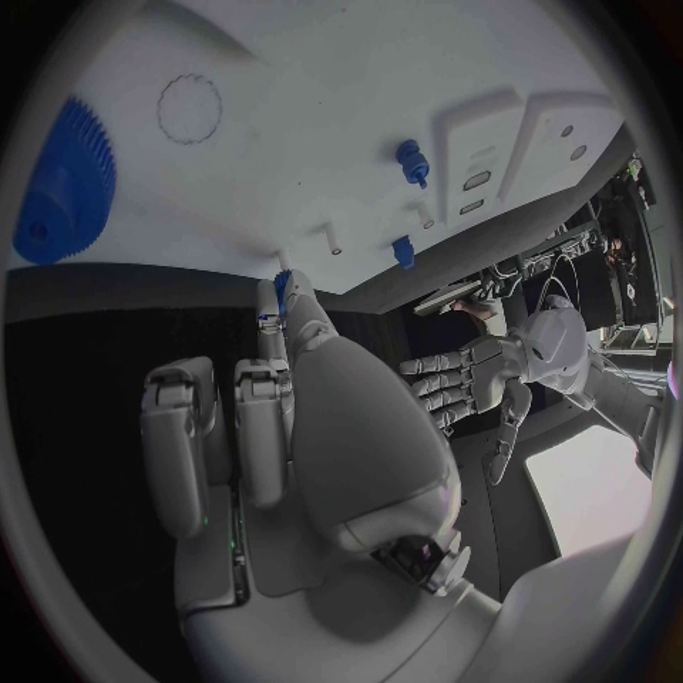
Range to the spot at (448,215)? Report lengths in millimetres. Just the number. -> 143
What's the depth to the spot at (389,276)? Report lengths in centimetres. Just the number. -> 30.6
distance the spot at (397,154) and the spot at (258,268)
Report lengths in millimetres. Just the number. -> 124
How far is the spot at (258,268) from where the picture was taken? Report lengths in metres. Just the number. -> 0.149
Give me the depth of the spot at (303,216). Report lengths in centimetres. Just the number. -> 11.4
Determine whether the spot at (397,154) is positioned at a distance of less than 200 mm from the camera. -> Yes
